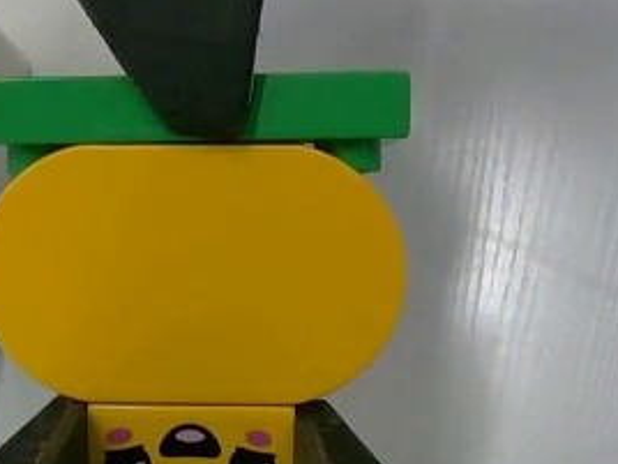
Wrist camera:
Comparing the spot at pixel (252, 338) with the spot at pixel (49, 455), the object at greater depth is the spot at pixel (252, 338).
Judging by eye, the spot at pixel (240, 1) is 12.5 centimeters from the camera.
The z-distance from the camera to the spot at pixel (337, 349) is 13.1 centimeters.
From where the picture was taken, the spot at pixel (104, 19) is about 12.4 centimeters away.
Measured from the camera, the spot at pixel (377, 63) is 32.0 centimeters away.
Relative to the camera, the spot at pixel (340, 453) sits at a depth of 11.4 centimeters.
The distance from the spot at pixel (377, 63) to the spot at pixel (49, 455) is 23.3 centimeters.
